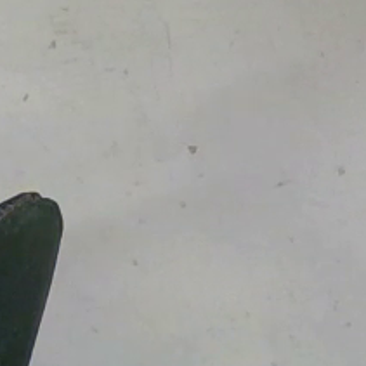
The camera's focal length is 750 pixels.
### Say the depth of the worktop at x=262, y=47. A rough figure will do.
About 44 cm from the camera.

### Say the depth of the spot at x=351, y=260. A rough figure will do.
About 41 cm from the camera.

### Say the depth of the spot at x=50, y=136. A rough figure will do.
About 36 cm from the camera.

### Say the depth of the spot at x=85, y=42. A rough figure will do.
About 39 cm from the camera.

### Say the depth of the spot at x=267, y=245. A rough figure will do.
About 39 cm from the camera.

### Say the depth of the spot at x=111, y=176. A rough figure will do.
About 37 cm from the camera.

